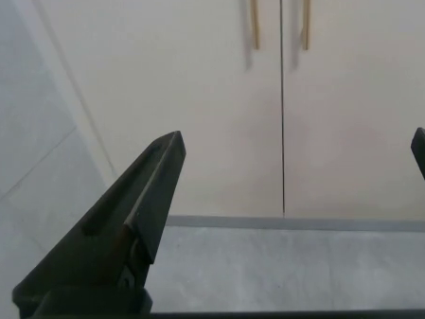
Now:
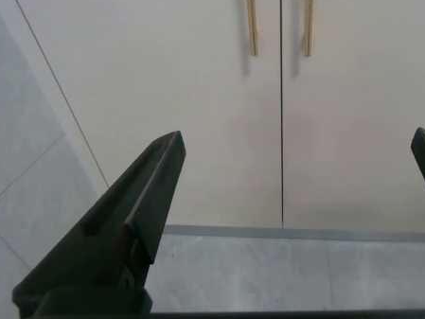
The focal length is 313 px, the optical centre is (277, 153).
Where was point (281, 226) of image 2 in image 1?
[282, 216]
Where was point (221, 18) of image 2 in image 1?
[225, 15]
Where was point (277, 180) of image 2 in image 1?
[278, 170]
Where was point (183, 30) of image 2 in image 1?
[189, 27]
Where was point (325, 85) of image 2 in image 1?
[322, 78]
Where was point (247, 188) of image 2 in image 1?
[250, 179]
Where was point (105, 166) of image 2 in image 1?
[114, 158]
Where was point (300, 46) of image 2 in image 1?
[299, 40]
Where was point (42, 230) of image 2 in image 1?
[55, 218]
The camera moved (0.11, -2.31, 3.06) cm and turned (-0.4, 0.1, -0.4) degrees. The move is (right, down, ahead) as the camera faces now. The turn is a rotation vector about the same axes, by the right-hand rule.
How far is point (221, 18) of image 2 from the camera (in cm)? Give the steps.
In image 1: (225, 15)
Lens distortion: small
Corrected for the turn = (225, 15) rotated by (0.4, -0.1, 0.4) degrees = (225, 12)
Shift in y = 12 − 18 = -6 px, too small to triangulate
Depth ≈ 44.1 cm
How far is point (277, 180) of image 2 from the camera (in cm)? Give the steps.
In image 1: (278, 170)
Lens distortion: small
Corrected for the turn = (278, 170) rotated by (0.4, -0.1, 0.4) degrees = (277, 168)
Shift in y = 168 − 180 = -12 px
Pixels from centre = 168 − 153 = 15 px
Depth = (focal length × move down − pixels from centre × move ahead) ÷ shift = (313 × (-2.31) − 15 × 3.06) ÷ (-12) = (-723.03 − 45.9) ÷ (-12) = -768.93 ÷ (-12) = 64.1 cm
